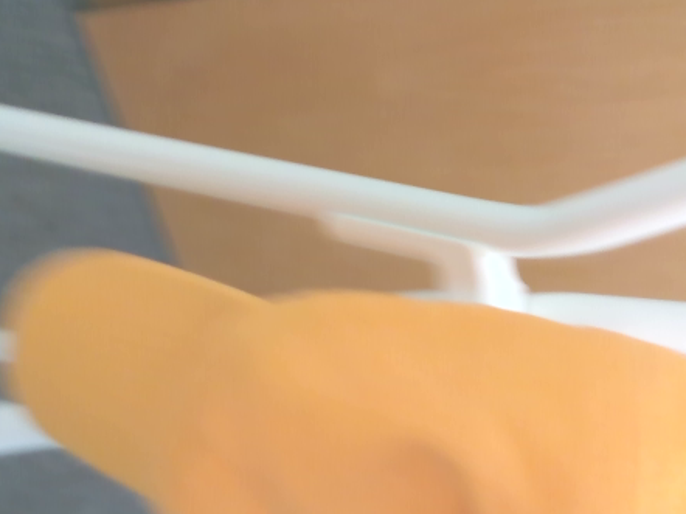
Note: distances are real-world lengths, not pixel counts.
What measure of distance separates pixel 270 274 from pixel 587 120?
863mm

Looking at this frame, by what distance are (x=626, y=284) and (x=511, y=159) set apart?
35.4 cm

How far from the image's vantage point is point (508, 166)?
191.3cm

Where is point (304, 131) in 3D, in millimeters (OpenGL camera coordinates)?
(-84, 277, -2067)

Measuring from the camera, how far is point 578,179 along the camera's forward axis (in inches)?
73.48

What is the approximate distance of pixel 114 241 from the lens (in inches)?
86.62

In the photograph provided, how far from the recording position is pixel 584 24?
5.732ft

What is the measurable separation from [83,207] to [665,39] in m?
1.270

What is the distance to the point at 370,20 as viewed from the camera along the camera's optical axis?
1.912 m

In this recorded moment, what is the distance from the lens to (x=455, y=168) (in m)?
1.959

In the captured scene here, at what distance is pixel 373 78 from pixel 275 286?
60.5 centimetres

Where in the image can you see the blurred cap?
(399, 465)

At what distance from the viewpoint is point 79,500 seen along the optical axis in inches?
80.84

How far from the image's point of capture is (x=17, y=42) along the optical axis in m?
2.028

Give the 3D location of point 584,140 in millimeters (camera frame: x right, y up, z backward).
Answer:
(475, 229, -1831)
